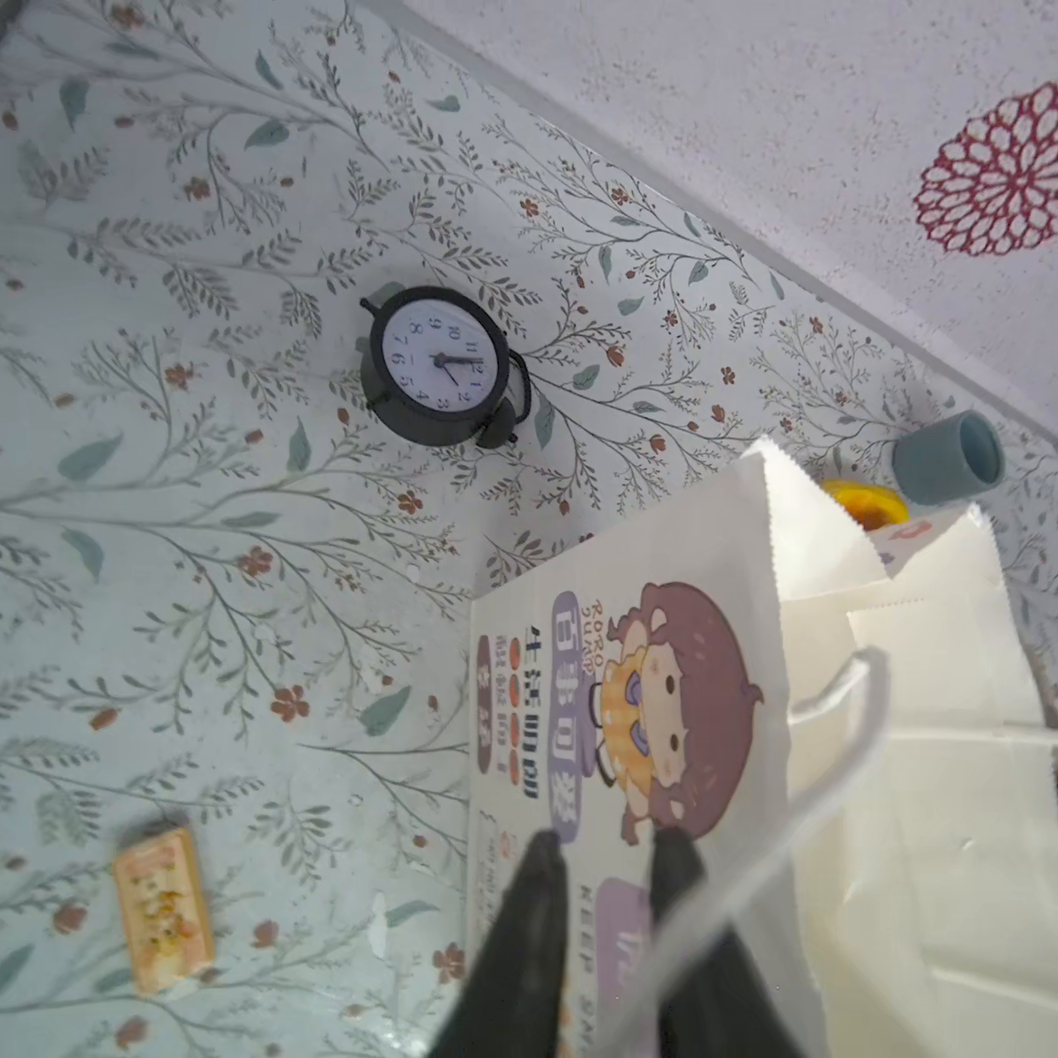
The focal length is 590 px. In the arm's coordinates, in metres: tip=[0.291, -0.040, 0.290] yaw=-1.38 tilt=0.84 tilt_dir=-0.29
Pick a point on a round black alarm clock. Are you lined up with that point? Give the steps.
Round black alarm clock: at (447, 360)
Where the gripper would land, going straight down: (380, 744)
Offset right in the image ≈ 0.016 m
Offset up in the image ≈ 0.214 m
Image right, in the arm's axes = (cos(yaw), sin(yaw)) = (cos(-1.38), sin(-1.38)) = (0.190, -0.982)
Image up, in the arm's axes = (-sin(yaw), cos(yaw)) = (0.982, 0.190)
Move = offset right × image right + offset up × image up = 0.016 × (0.190, -0.982) + 0.214 × (0.982, 0.190) = (0.213, 0.025) m
Target = tip + move = (0.291, -0.040) + (0.213, 0.025) = (0.504, -0.015) m
Distance to move = √(0.213² + 0.025²) = 0.214 m
Lined up (within 0.02 m)? 0.214 ≥ 0.02, so no
